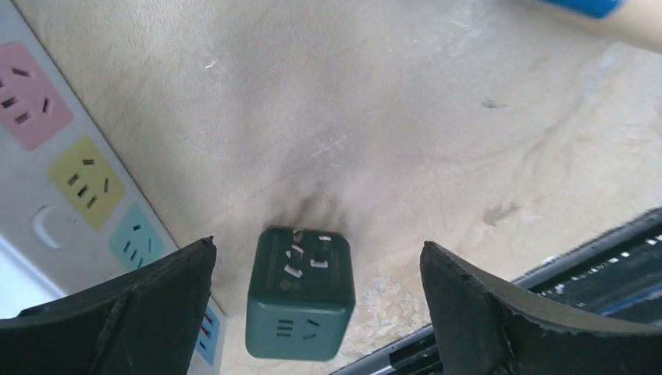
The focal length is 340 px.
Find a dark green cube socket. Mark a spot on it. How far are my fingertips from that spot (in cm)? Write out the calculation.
Where the fingertips would meet: pixel (318, 245), depth ≈ 14.8 cm
Dark green cube socket: pixel (302, 300), depth ≈ 17.1 cm
Forward = object depth - fingertip depth = 17.1 - 14.8 = 2.3 cm
Right of the fingertips ≈ -0.9 cm
Down from the fingertips ≈ 3.2 cm
Total distance = √(forward² + right² + down²) = √(2.3² + (-0.9)² + 3.2²) = 4.0 cm
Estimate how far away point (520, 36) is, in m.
0.151
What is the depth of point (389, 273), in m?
0.243
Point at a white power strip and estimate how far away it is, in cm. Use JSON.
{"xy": [83, 232], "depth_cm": 14.1}
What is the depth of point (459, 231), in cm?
22.2
